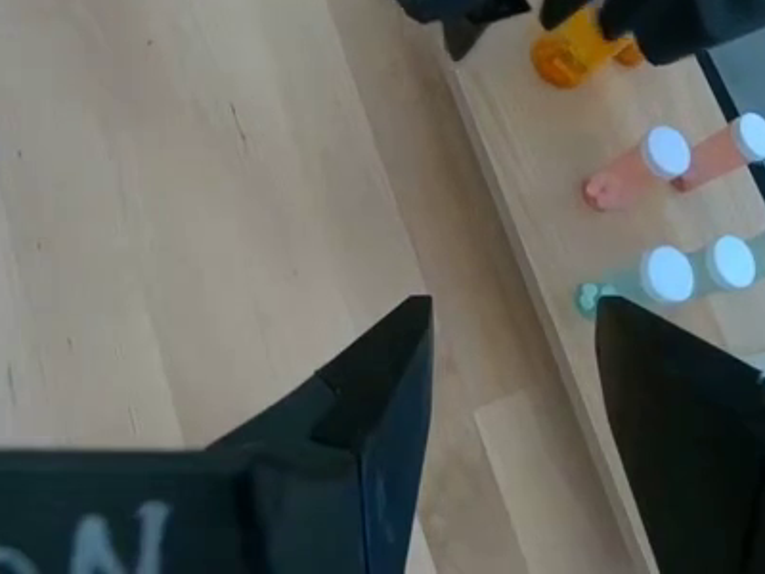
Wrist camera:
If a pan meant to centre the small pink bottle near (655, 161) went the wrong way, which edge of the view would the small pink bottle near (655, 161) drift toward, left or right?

right

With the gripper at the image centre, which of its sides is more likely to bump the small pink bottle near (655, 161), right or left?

right

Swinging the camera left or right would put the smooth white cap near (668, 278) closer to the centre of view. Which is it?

right

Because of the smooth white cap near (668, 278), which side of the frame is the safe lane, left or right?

left

